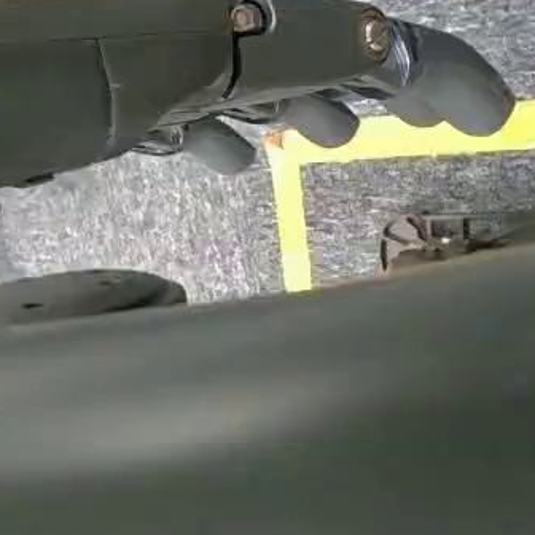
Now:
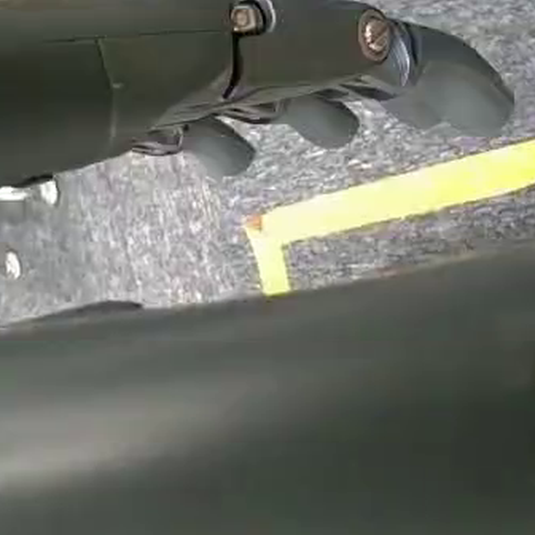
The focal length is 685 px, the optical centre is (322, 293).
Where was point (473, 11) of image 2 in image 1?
out of view
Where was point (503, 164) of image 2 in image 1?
out of view
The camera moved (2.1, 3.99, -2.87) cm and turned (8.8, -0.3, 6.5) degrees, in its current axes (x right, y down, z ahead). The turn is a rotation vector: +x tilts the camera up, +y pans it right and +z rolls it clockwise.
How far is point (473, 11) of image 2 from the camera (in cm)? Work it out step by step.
Match in image 1: out of view, so can't triangulate
Estimated depth ~ 66.4 cm
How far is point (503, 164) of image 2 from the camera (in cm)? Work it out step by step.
Match in image 1: out of view, so can't triangulate
Estimated depth ~ 67.8 cm
